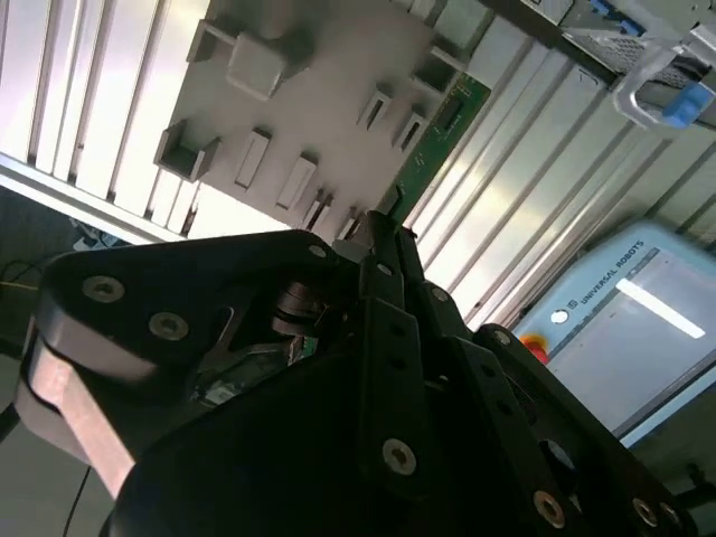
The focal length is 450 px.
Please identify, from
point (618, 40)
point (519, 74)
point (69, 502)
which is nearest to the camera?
point (618, 40)

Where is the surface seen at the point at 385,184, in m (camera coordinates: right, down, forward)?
(0.027, -0.076, 0.418)

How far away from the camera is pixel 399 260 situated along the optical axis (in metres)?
0.15

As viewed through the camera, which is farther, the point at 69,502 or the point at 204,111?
the point at 69,502

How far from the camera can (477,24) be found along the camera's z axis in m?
0.35

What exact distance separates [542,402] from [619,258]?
372 mm

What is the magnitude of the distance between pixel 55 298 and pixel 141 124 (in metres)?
0.39

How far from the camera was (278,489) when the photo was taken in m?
0.06

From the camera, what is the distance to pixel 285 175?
0.42 meters

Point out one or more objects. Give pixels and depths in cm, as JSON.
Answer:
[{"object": "ram", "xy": [442, 135], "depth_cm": 16.6}]

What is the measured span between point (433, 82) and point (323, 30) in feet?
0.32

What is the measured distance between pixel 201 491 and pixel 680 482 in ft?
8.66

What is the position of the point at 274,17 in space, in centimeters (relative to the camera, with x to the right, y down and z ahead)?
(-6.5, -19.8, 35.2)

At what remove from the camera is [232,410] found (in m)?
0.07

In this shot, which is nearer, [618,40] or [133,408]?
[133,408]

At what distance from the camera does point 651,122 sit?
25.7 cm

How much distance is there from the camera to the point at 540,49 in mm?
362

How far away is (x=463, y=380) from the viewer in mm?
92
